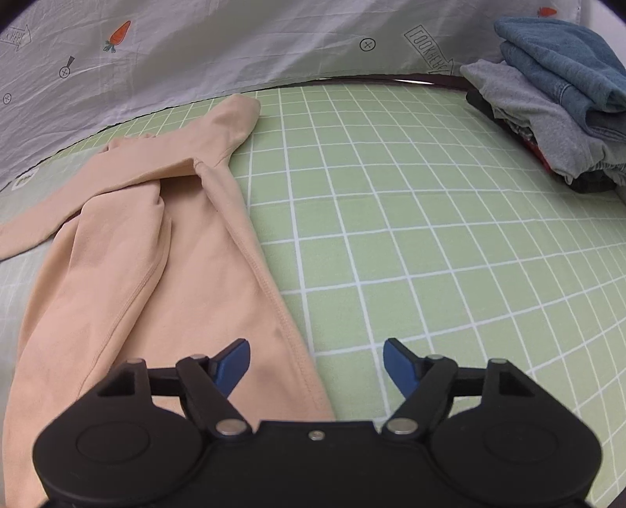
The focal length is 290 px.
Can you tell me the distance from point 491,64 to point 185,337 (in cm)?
50.6

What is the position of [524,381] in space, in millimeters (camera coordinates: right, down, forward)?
(61, 33, 67)

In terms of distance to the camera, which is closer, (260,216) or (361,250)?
(361,250)

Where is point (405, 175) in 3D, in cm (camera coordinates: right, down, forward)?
(8.9, -9.9, 28.2)

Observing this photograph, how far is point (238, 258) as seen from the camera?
0.219m

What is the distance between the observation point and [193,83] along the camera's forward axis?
16.26 inches

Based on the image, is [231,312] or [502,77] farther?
[502,77]

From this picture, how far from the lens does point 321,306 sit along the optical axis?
19.6 cm

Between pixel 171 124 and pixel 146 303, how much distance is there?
33.2 centimetres

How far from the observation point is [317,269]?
0.702ft

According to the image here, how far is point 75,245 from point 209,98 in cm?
36.2

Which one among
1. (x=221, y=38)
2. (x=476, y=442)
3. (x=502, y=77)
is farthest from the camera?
(x=221, y=38)

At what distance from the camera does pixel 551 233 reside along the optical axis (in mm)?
241

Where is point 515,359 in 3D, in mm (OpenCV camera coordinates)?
(141, 64, 169)

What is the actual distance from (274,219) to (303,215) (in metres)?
0.024

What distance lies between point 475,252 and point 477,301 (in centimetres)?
4.9

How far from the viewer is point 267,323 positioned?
0.186 meters

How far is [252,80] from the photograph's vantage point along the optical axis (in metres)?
0.421

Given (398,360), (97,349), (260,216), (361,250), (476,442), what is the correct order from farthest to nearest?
(260,216) → (361,250) → (97,349) → (398,360) → (476,442)

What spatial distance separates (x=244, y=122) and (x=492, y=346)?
1.142 feet

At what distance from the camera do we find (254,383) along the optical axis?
16.1 centimetres

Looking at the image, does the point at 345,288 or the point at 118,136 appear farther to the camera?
the point at 118,136

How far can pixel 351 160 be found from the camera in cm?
29.5
